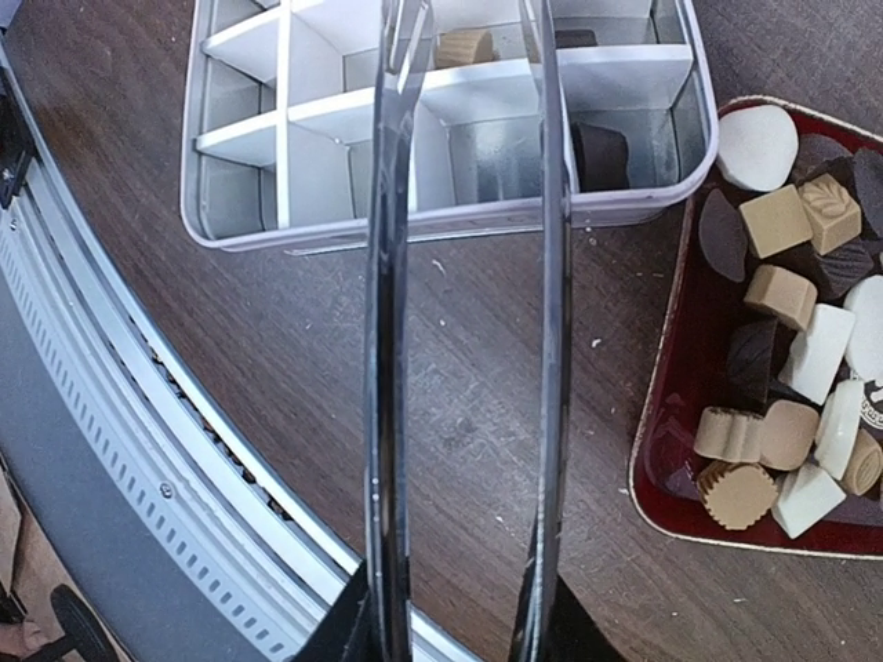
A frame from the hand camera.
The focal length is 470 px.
[request] If someone looks at a mirrored copy of this photo, which side, left or right, should they search for the red tray near [707, 309]?
[reply] left
[request] Ignoring the half of the frame that the part of the white divided box near [283, 72] is in, which half remains to look at, left or right?
[reply] right
